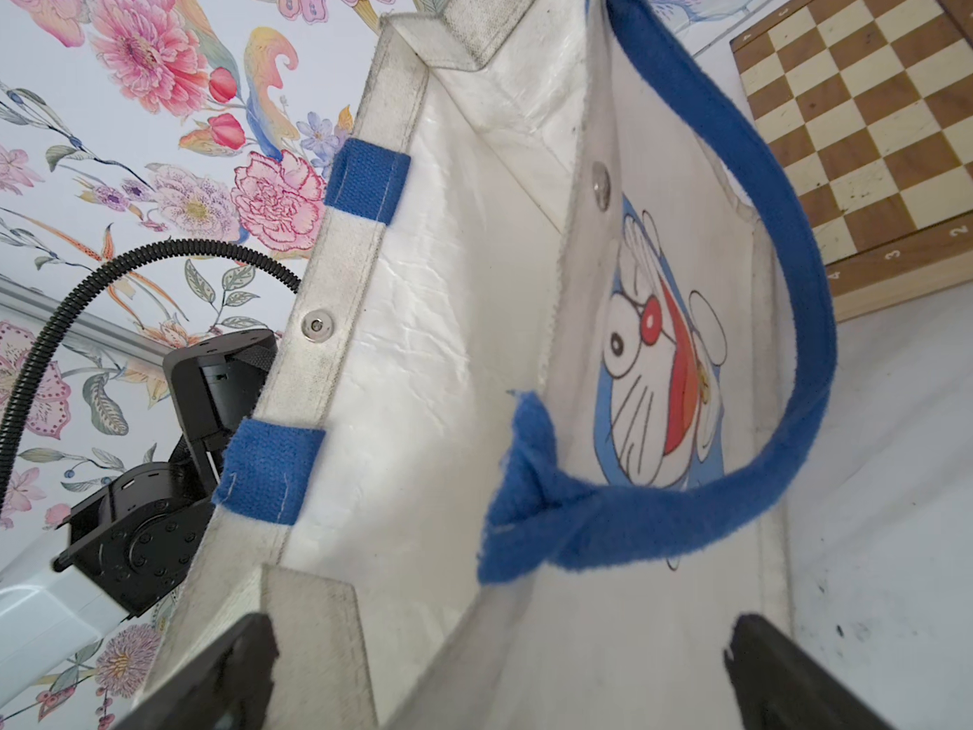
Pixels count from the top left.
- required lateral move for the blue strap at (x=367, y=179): Left.
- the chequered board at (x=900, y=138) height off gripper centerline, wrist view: 8.2 centimetres up.
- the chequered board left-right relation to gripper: Right.
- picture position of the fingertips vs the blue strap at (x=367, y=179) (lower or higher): Lower.
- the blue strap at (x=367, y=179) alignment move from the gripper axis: 7.1 centimetres left / 6.4 centimetres up.
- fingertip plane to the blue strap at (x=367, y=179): 20.0 centimetres.
